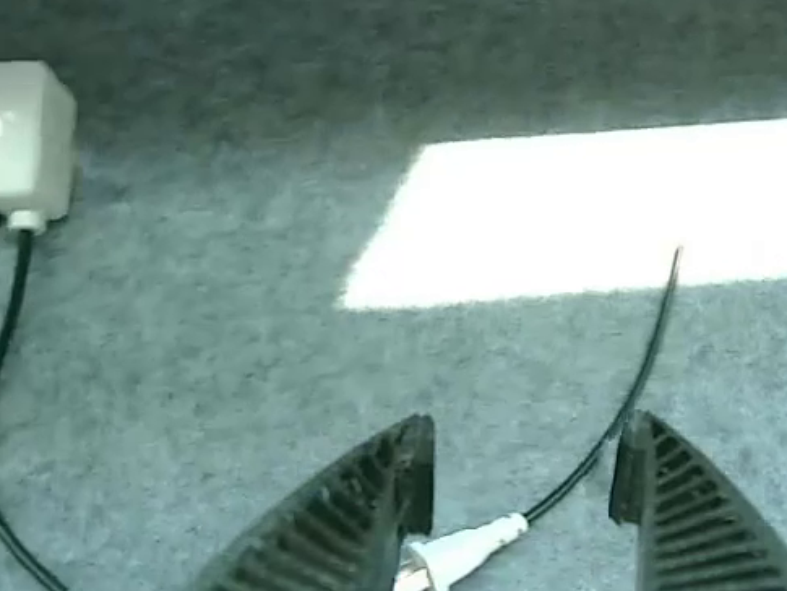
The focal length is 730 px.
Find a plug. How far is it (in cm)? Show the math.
Pixel: (21, 142)
Endpoints: (17, 62), (17, 228)
Span in pixels = 228 − 62 = 166 px
Real span ≈ 5.6 cm
Depth = focal length × real span ÷ span in pixels = 730 × 5.6 ÷ 166 = 24.6 cm
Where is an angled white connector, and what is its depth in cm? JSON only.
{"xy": [437, 564], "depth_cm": 23.3}
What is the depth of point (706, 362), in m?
0.28
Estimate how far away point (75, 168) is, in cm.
27.1
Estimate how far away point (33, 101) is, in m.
0.25
